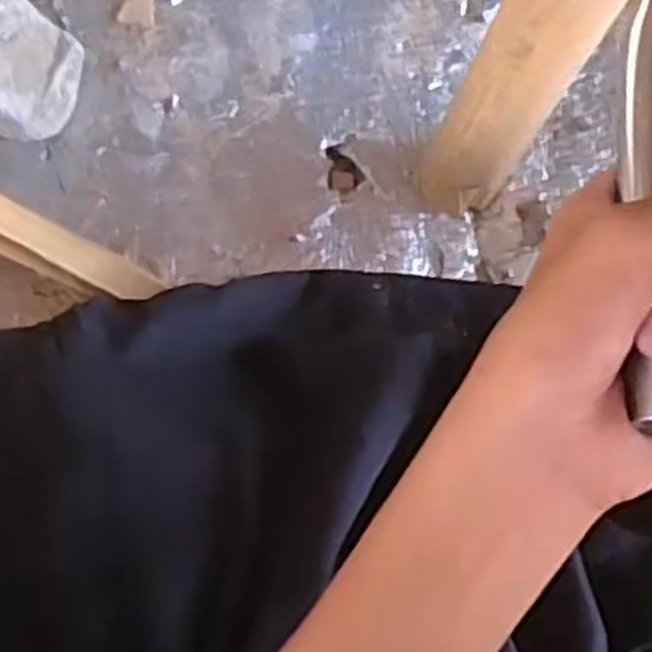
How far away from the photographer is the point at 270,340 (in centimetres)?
57.4

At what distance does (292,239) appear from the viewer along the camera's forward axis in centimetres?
64.7

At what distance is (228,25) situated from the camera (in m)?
0.699

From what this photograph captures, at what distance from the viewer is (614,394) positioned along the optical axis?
30.1cm

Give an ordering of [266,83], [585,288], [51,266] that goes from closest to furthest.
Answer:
[585,288] → [51,266] → [266,83]

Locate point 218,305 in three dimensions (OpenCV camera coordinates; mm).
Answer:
(-71, -15, 584)

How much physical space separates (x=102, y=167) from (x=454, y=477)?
17.68 inches

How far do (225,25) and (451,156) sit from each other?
227 millimetres

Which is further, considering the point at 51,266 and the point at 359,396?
the point at 51,266

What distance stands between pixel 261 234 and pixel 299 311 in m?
0.081

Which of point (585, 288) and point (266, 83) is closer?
point (585, 288)

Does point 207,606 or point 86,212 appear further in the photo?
point 86,212

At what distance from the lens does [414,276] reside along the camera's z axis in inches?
25.23

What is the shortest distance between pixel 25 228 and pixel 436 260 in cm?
28.8

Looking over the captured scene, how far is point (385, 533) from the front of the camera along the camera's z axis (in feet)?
1.046

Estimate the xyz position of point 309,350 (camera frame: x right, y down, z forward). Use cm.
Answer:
(-1.1, 1.4, 57.4)

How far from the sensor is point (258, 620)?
418mm

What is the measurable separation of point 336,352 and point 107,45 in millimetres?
318

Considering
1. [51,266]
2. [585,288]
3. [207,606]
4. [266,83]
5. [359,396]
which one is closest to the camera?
[585,288]

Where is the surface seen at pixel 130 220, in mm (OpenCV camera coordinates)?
(-144, -78, 649)

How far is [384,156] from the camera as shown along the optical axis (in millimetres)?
675

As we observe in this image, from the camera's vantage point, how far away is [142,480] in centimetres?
44.2

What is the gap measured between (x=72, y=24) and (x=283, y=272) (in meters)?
0.274
